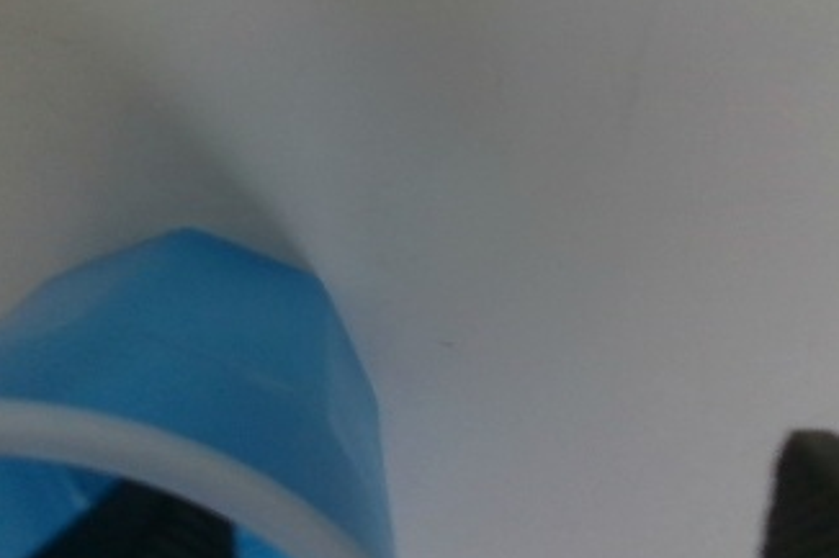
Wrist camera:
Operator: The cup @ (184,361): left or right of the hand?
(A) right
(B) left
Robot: B
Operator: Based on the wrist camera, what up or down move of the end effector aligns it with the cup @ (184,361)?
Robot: 0.4 inches up
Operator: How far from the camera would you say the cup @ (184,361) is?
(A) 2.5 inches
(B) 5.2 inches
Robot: B
